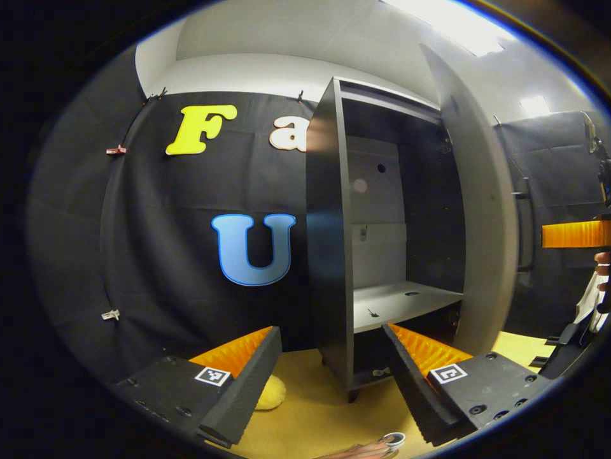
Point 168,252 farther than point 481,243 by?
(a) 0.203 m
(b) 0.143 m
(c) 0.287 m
c
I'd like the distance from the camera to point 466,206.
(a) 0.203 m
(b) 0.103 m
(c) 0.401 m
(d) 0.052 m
c
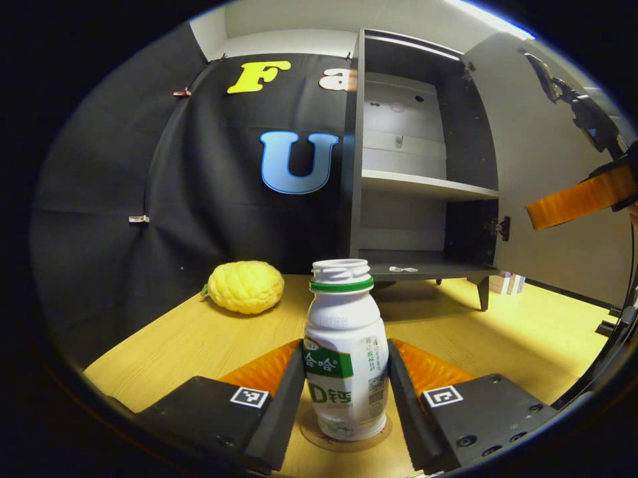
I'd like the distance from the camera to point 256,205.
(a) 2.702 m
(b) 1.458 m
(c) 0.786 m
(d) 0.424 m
c
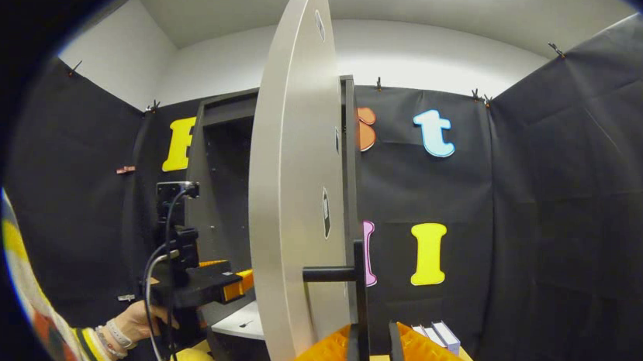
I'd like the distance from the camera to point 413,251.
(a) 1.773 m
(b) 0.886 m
b
